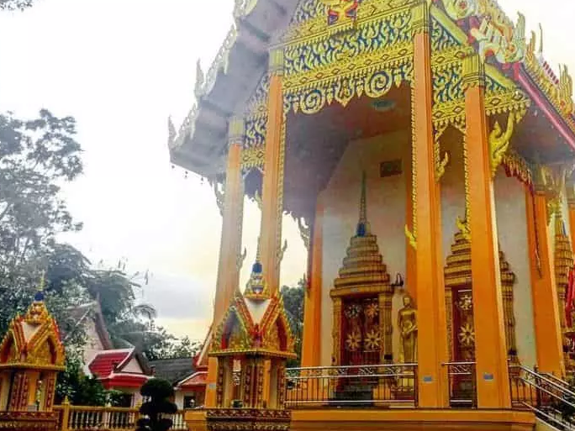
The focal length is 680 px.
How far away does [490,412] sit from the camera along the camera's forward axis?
6.28 m

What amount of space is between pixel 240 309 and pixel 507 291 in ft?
13.9

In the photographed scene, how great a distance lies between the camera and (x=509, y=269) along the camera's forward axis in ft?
30.1

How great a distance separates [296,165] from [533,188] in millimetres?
3754

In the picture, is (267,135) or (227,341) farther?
(267,135)

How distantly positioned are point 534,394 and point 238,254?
4198mm

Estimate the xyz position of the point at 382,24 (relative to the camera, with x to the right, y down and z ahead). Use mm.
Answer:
(1211, -2429, 8504)

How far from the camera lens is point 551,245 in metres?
9.66

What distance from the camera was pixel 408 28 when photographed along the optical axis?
824 cm

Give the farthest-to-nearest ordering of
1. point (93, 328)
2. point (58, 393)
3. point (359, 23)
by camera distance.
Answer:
point (93, 328)
point (58, 393)
point (359, 23)

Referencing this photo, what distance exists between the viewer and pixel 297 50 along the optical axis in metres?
9.30

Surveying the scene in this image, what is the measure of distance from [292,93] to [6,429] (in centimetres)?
554

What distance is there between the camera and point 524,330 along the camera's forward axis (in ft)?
29.6

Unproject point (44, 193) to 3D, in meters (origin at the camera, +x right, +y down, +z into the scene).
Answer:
(-5.59, -0.52, 16.25)

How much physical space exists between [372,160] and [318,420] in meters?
4.66

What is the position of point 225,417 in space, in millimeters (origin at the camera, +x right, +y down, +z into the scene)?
(-558, 1844, 6410)

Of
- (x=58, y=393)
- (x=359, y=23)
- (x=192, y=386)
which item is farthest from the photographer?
(x=192, y=386)

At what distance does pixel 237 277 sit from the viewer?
9358 mm

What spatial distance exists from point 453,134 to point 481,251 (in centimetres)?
323

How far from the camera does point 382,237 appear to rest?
1038 cm

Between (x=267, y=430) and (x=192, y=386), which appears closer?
(x=267, y=430)

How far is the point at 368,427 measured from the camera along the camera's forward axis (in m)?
7.10

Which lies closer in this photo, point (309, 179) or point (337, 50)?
point (337, 50)
